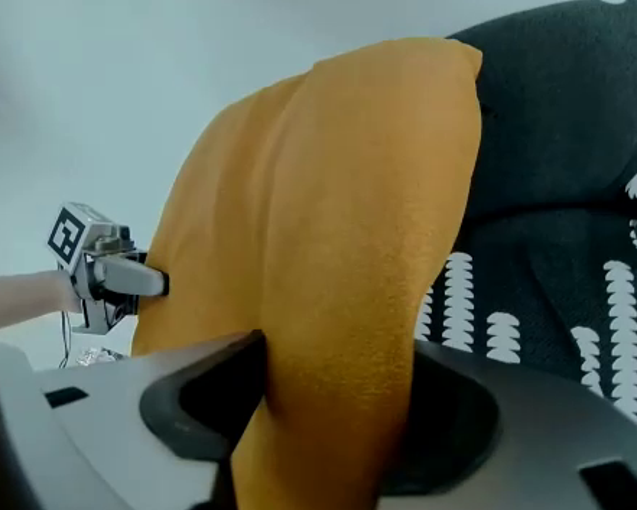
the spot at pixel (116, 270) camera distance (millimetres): 179
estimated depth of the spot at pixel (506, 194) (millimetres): 282
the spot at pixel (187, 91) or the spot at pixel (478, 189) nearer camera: spot at pixel (478, 189)
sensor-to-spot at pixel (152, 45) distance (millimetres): 278
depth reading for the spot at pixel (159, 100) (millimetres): 416
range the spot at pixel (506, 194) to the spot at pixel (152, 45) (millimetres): 777
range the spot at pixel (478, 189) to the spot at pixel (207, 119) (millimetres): 615
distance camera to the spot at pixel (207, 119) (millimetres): 448
